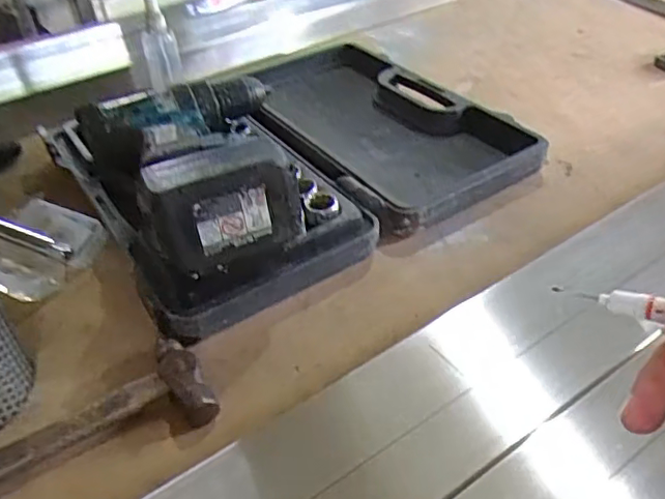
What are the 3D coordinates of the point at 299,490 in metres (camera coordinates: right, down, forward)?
(-0.018, 0.131, 0.334)

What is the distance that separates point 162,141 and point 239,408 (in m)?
0.24

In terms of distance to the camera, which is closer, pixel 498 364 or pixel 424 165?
pixel 498 364

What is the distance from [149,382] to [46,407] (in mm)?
80

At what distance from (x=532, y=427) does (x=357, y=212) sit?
0.807 ft

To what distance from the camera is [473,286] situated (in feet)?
1.74

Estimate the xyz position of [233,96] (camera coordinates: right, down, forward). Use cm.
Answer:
(-10.1, -15.5, 62.3)

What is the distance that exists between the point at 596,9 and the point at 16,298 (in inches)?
37.16

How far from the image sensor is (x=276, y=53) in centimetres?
89.8

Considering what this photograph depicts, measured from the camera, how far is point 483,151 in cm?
65.7

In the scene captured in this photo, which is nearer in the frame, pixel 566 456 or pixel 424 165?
pixel 566 456

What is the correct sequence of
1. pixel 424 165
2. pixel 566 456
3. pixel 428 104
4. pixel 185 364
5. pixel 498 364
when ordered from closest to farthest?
pixel 566 456
pixel 498 364
pixel 185 364
pixel 424 165
pixel 428 104

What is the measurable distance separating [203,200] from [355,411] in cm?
17.5

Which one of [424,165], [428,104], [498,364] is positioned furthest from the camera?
[428,104]

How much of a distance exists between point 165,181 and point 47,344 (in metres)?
0.18

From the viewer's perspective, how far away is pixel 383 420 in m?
0.37

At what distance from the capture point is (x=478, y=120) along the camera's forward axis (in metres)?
0.68

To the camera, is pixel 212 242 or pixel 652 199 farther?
pixel 652 199

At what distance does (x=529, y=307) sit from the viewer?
431 millimetres

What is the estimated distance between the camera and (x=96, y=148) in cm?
59.2

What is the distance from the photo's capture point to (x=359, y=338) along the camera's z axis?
19.01 inches

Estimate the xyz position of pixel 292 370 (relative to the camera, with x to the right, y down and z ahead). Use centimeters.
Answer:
(-3.0, 9.1, 46.1)

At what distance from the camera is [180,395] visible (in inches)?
16.99
